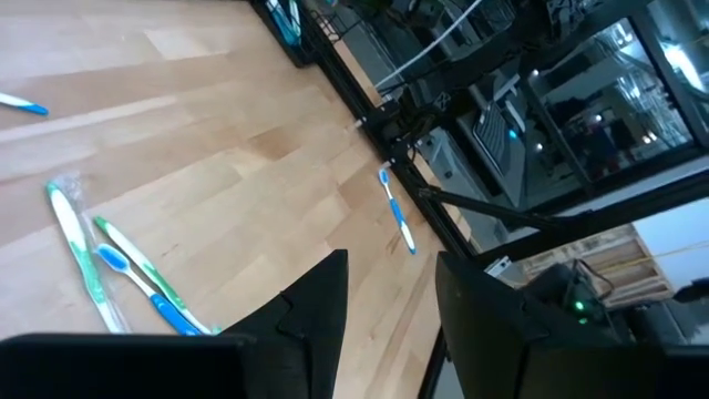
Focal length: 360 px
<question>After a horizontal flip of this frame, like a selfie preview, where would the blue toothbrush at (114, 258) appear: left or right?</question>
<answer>Right</answer>
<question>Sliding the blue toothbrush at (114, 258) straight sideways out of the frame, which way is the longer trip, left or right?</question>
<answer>Right</answer>
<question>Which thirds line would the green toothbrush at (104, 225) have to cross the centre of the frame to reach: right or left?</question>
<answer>Right</answer>
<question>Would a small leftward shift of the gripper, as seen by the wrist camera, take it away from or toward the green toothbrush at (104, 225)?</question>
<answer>Toward</answer>
